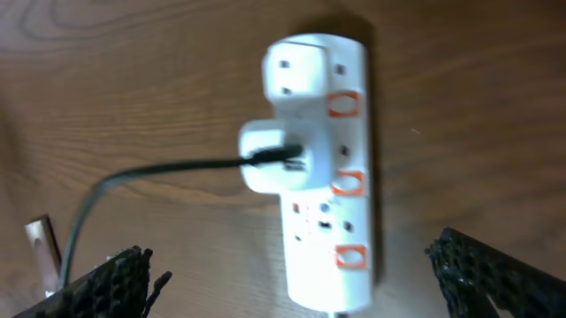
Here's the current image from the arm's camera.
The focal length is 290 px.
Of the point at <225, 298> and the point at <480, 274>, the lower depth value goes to the point at <480, 274>.
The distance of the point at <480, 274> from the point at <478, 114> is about 0.15 m.
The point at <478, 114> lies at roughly 0.18 m from the camera.
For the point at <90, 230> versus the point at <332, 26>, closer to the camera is the point at <332, 26>.
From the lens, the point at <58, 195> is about 0.45 m away.
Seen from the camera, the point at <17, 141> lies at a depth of 0.49 m.
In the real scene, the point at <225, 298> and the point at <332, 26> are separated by 0.28 m, point to point.
